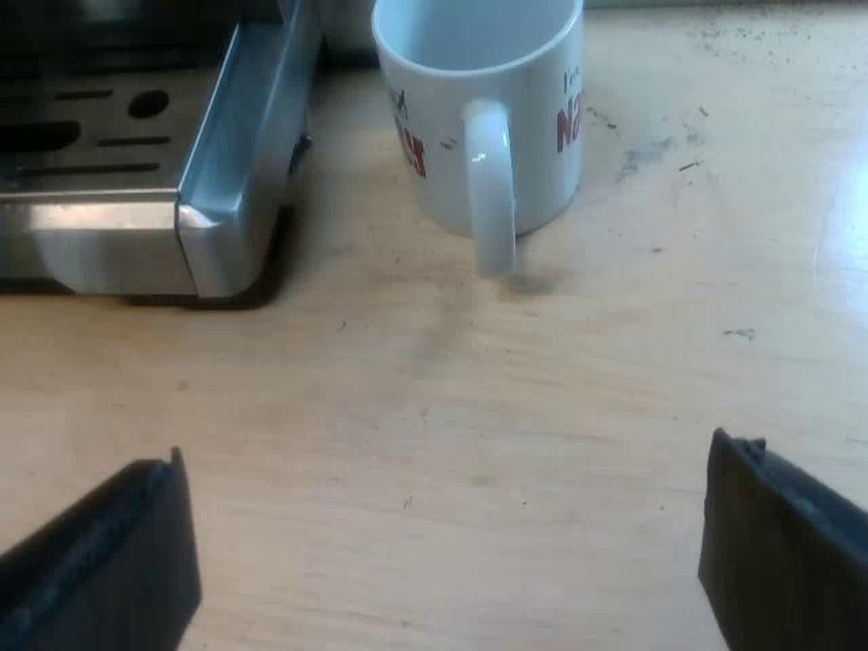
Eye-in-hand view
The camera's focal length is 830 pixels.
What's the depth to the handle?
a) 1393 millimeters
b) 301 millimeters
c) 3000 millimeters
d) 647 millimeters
b) 301 millimeters
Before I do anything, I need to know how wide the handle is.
16 millimeters
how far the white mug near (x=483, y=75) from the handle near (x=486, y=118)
15 millimeters
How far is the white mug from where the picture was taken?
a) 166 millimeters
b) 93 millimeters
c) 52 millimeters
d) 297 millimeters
d) 297 millimeters
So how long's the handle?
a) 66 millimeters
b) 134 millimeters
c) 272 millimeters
a) 66 millimeters
